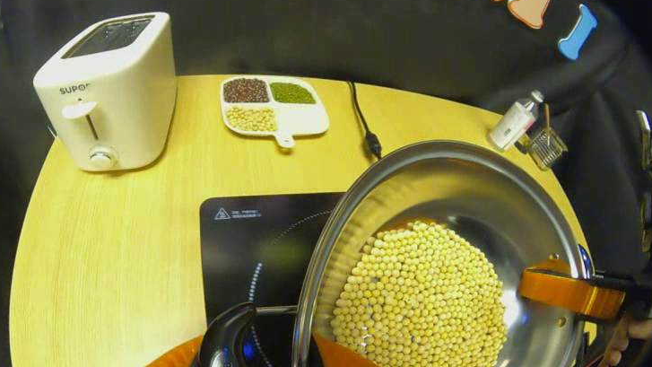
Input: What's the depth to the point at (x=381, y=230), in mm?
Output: 218mm
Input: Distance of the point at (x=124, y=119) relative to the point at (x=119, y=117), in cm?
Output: 0.6cm
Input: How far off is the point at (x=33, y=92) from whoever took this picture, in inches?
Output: 10.2in
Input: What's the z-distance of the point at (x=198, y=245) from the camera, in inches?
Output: 10.0in
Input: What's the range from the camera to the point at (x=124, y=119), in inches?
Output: 8.5in
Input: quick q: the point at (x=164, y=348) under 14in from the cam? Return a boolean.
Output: True
